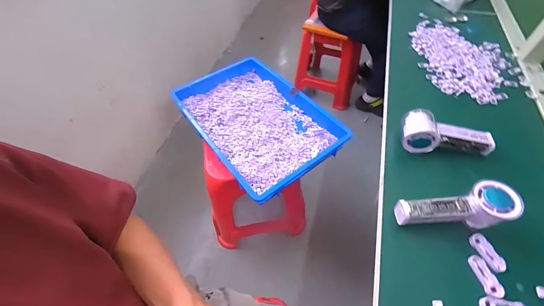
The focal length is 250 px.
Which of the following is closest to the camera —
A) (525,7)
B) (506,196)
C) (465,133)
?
(506,196)

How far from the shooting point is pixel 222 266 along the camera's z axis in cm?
101.7

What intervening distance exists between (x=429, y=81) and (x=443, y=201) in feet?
1.086

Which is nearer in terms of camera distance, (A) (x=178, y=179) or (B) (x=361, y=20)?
(B) (x=361, y=20)

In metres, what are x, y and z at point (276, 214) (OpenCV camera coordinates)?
(0.017, 0.234, 0.945)

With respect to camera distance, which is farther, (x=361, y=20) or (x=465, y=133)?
(x=361, y=20)

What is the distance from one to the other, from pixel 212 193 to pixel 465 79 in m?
0.773

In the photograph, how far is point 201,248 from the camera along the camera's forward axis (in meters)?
1.075

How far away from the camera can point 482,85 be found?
551 mm

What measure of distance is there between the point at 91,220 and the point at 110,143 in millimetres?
1310

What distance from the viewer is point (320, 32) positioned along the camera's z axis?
116.4cm

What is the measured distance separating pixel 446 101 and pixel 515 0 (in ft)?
3.003

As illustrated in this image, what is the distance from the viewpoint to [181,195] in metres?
1.525

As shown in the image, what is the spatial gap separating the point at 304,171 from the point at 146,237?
44.1cm

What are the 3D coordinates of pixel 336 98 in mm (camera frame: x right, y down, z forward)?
(389, -328, 1508)

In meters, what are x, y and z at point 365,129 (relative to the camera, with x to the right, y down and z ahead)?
(0.506, -0.129, 1.348)

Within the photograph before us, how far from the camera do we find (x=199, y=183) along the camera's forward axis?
1526 millimetres

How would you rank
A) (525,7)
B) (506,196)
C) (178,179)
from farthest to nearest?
(178,179)
(525,7)
(506,196)

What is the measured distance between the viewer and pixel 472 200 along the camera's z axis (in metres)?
0.358

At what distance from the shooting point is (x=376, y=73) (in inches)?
51.92

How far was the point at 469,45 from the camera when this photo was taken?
639 millimetres

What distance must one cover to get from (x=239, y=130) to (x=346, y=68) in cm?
87.3

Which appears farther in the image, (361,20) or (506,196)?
(361,20)
